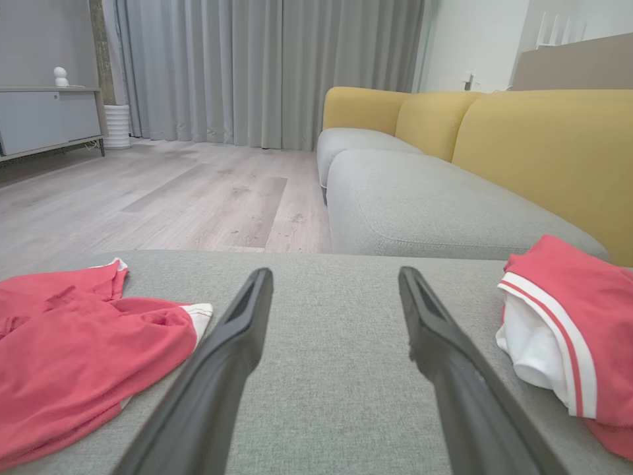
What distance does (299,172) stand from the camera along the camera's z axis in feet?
8.463

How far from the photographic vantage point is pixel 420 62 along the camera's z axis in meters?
3.200

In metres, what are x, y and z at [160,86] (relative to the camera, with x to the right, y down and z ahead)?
(-1.595, -1.546, 3.415)

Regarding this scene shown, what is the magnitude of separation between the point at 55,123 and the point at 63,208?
0.892 meters

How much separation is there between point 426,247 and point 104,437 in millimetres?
547

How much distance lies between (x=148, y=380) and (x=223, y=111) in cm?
370.6

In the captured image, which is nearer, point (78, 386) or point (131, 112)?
point (78, 386)

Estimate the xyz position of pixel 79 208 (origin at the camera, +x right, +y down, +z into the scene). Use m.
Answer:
(-1.114, -0.138, 1.556)

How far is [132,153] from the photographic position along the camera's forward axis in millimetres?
2783

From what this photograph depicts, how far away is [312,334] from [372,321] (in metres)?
0.059

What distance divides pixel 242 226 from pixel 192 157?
166.8 centimetres

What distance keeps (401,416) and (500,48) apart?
7.282 ft

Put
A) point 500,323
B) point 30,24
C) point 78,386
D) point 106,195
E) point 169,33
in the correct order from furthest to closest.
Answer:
point 169,33
point 30,24
point 106,195
point 500,323
point 78,386

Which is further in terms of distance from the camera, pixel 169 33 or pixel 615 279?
pixel 169 33

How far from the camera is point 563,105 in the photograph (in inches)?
35.77

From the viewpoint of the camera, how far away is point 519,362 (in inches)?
8.43

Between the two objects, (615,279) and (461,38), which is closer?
(615,279)

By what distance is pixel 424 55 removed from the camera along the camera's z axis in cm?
309.2

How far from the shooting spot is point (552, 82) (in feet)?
4.469

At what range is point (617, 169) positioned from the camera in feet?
2.283

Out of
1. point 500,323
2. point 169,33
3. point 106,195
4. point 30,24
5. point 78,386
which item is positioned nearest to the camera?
point 78,386

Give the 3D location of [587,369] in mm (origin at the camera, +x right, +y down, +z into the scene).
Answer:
(171, 83, 185)

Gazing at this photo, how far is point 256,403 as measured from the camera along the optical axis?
21.1 cm
